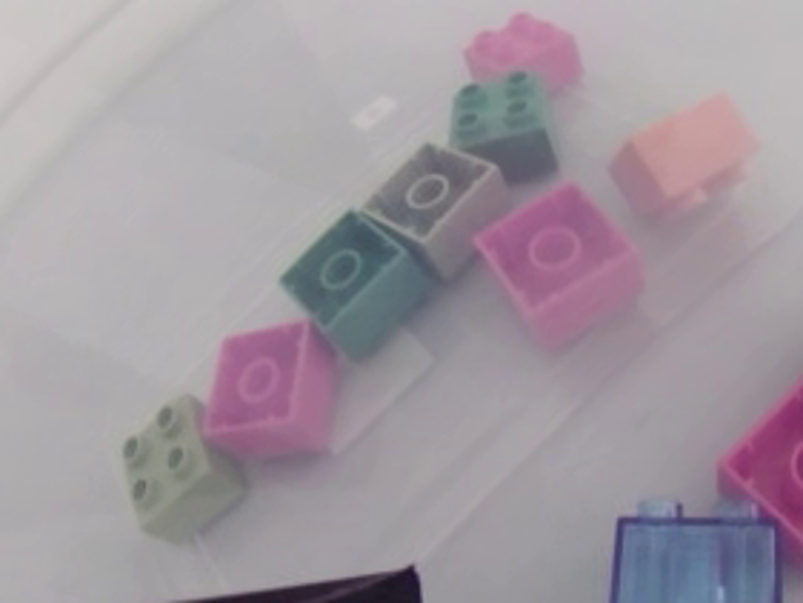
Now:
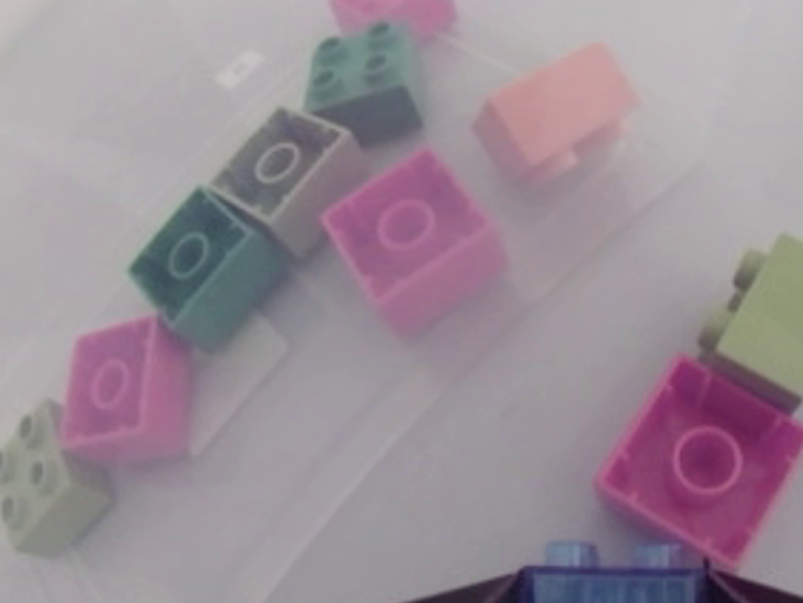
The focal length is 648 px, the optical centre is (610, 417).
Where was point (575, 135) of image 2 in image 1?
[704, 174]
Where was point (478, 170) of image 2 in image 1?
[611, 208]
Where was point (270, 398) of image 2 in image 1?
[413, 404]
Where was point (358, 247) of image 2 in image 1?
[510, 265]
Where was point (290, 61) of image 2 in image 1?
[425, 107]
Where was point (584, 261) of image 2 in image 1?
[710, 291]
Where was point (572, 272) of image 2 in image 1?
[699, 301]
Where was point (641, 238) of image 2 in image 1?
[761, 272]
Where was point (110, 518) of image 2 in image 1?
[241, 509]
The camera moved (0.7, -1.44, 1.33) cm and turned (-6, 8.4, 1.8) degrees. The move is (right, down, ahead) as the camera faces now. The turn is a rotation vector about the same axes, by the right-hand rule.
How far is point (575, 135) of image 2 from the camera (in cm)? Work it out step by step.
Same point in image 1: (704, 174)
Lens distortion: too large to triangulate
Depth ≈ 13.3 cm
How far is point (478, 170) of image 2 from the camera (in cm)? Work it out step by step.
Same point in image 1: (611, 208)
Lens distortion: too large to triangulate
Depth ≈ 16.7 cm
